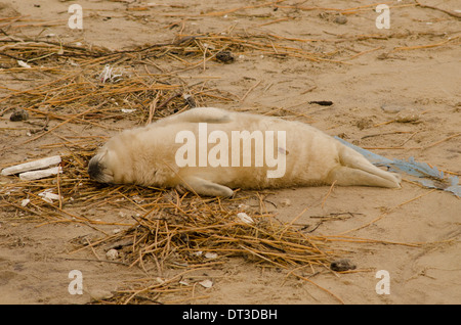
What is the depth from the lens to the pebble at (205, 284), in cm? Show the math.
Edges: (198, 283), (213, 283)
Real span across the line of sight ≈ 8.7 cm
Apparent span = 213 - 198 = 15 px
Focal length ≈ 620 px
Depth = focal length * real span / apparent span = 620 * 8.7 / 15 = 359.6 cm
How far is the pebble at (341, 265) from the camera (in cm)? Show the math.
Edges: (329, 267), (355, 264)
Real span across the line of sight ≈ 17.0 cm
Apparent span = sqrt((355 - 329)^2 + (267 - 264)^2) = 26 px
Depth = focal length * real span / apparent span = 620 * 17.0 / 26 = 405.4 cm
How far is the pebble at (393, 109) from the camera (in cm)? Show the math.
Edges: (381, 108), (403, 108)
Real span across the line of sight ≈ 23.9 cm
Apparent span = 403 - 381 = 22 px
Depth = focal length * real span / apparent span = 620 * 23.9 / 22 = 673.5 cm
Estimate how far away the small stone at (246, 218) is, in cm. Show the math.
Edges: (238, 212), (251, 223)
Real span across the line of sight ≈ 12.6 cm
Apparent span = sqrt((251 - 238)^2 + (223 - 212)^2) = 17 px
Depth = focal length * real span / apparent span = 620 * 12.6 / 17 = 459.5 cm
